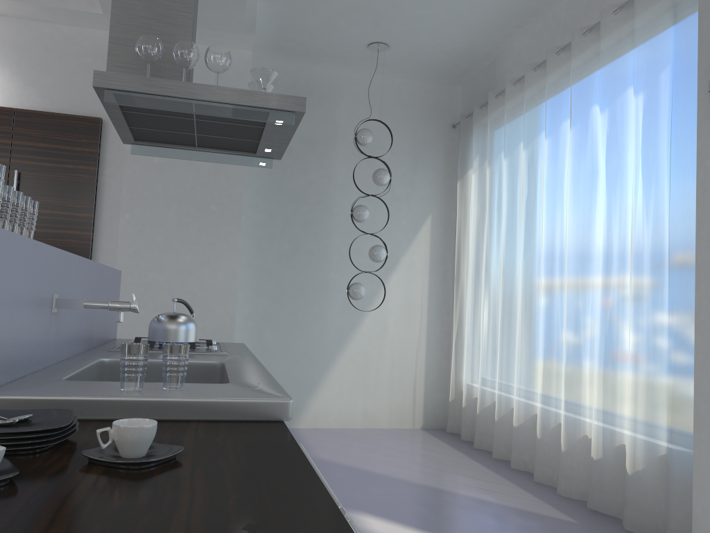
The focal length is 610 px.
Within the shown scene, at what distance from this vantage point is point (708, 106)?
9.68 ft

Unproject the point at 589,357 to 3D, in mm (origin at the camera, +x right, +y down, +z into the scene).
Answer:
(1478, 572, 3884)

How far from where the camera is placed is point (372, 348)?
237 inches

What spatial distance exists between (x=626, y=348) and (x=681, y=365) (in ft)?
1.67

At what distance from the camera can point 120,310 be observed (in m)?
2.09

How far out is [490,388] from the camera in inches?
204

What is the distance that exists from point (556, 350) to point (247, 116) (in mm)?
2708

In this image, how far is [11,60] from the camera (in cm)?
461

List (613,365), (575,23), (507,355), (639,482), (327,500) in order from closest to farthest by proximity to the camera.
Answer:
(327,500) < (639,482) < (613,365) < (575,23) < (507,355)

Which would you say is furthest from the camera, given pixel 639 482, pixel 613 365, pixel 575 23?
pixel 575 23

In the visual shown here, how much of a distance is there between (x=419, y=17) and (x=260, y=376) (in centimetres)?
382

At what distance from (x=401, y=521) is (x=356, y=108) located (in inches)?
159

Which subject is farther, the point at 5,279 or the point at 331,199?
the point at 331,199

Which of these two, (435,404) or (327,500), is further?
(435,404)

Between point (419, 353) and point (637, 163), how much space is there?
3.15m

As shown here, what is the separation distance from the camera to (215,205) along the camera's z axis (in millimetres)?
4895

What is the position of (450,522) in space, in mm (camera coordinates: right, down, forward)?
(527, 1413, 3400)

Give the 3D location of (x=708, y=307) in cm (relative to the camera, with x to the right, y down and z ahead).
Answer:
(165, 19, 287)

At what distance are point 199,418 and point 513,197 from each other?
3.95m

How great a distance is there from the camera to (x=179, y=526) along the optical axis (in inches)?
31.5

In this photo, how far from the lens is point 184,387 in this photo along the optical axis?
168 cm

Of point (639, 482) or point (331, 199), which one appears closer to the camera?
point (639, 482)

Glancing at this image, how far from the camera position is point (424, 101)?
20.6 feet
